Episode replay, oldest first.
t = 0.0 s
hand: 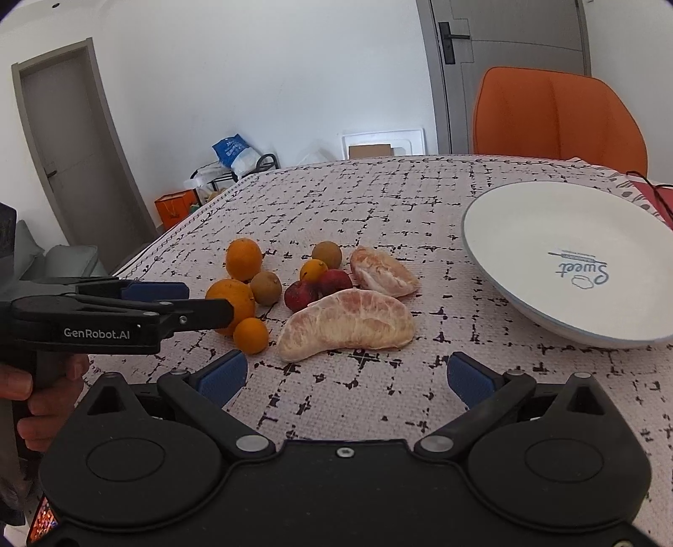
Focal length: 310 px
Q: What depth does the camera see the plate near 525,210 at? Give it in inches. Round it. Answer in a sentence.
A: From where the picture was taken, the plate near 525,210 is about 10 inches away.
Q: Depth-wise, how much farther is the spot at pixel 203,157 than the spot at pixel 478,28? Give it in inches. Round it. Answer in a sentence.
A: The spot at pixel 203,157 sits deeper in the scene than the spot at pixel 478,28, by 38 inches.
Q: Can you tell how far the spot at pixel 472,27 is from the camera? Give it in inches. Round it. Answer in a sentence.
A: Along the camera's viewing axis, the spot at pixel 472,27 is 42 inches out.
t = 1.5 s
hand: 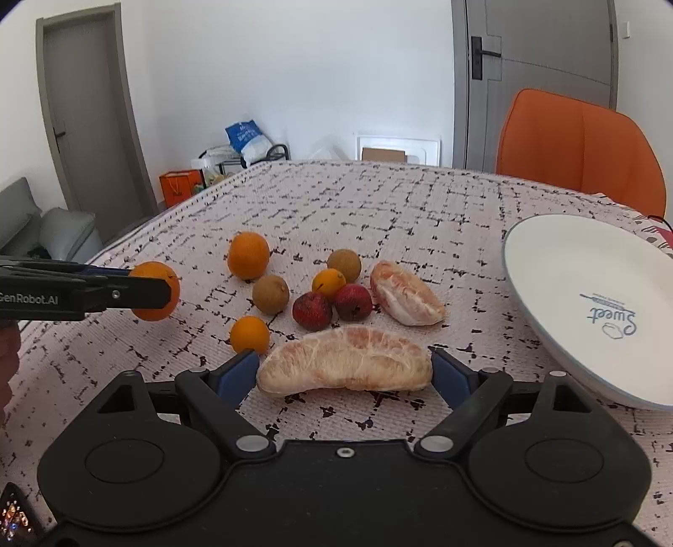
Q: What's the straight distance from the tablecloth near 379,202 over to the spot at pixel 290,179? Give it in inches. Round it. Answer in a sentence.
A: Going straight from the tablecloth near 379,202 to the spot at pixel 290,179 covers 7 inches.
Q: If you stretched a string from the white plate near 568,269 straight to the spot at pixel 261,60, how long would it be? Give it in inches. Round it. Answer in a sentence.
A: The 3D distance between the white plate near 568,269 and the spot at pixel 261,60 comes to 78 inches.
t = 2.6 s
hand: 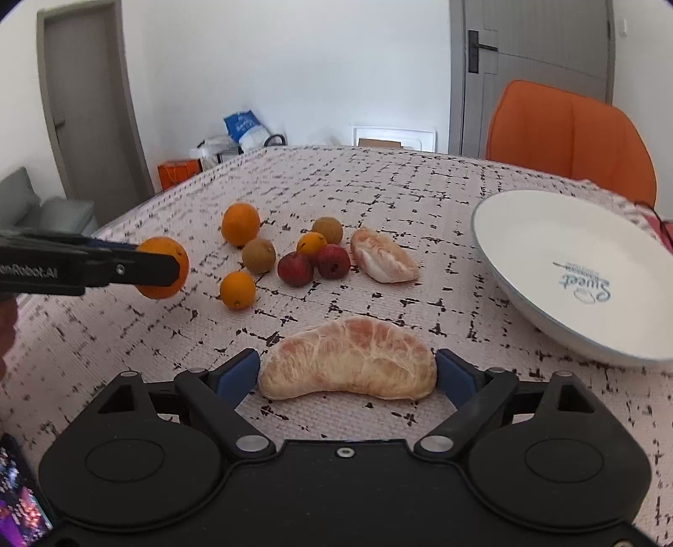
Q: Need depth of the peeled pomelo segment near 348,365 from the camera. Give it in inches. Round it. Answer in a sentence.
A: In camera coordinates, the peeled pomelo segment near 348,365 has a depth of 5 inches.
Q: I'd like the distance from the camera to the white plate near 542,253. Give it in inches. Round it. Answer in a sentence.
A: Relative to the camera, the white plate near 542,253 sits at a depth of 9 inches.
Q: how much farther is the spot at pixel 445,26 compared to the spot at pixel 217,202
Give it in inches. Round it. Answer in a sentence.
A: Seen from the camera, the spot at pixel 445,26 lies further off than the spot at pixel 217,202 by about 31 inches.
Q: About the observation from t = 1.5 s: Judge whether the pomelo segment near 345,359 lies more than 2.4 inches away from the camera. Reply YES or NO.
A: YES
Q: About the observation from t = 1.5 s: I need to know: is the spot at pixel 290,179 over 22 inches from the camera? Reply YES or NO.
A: NO
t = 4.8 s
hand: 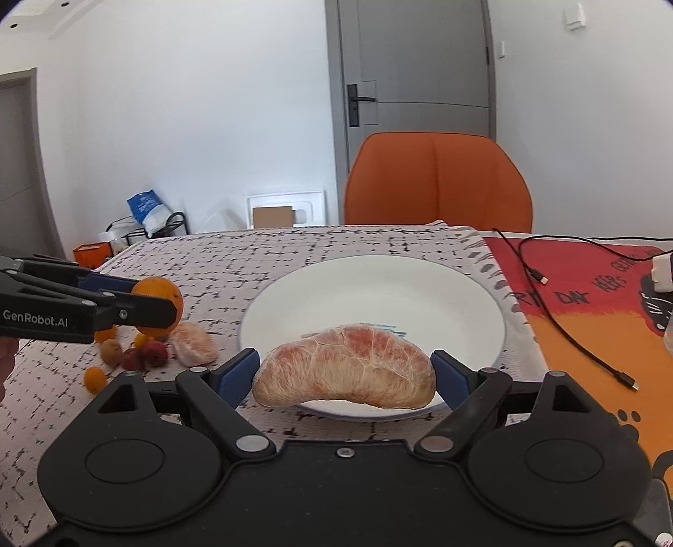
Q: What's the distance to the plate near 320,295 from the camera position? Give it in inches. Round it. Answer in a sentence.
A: The image puts the plate near 320,295 at a depth of 12 inches.
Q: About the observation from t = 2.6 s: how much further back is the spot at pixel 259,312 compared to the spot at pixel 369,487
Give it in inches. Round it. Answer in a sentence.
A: Compared with the spot at pixel 369,487, the spot at pixel 259,312 is farther from the lens by 6 inches.
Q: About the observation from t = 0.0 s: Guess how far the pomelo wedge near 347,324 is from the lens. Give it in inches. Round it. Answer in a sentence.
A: The pomelo wedge near 347,324 has a depth from the camera of 8 inches.
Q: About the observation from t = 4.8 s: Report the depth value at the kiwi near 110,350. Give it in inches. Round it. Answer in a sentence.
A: The distance between the lens and the kiwi near 110,350 is 9 inches.
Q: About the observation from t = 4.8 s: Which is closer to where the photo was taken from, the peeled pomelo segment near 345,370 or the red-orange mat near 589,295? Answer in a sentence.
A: Of the two, the peeled pomelo segment near 345,370 and the red-orange mat near 589,295, the one nearest the camera is the peeled pomelo segment.
